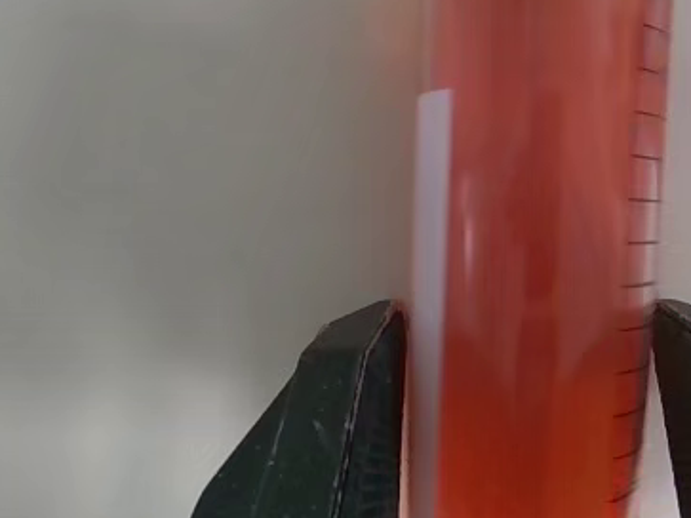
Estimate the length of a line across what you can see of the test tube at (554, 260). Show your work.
True size ≈ 3.0 cm
Endpoints: (414, 260), (653, 260)
Size in pixels = 653 - 414 = 239 px
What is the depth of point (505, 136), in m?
0.084
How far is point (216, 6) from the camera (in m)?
0.095
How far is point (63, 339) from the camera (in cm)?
10.0
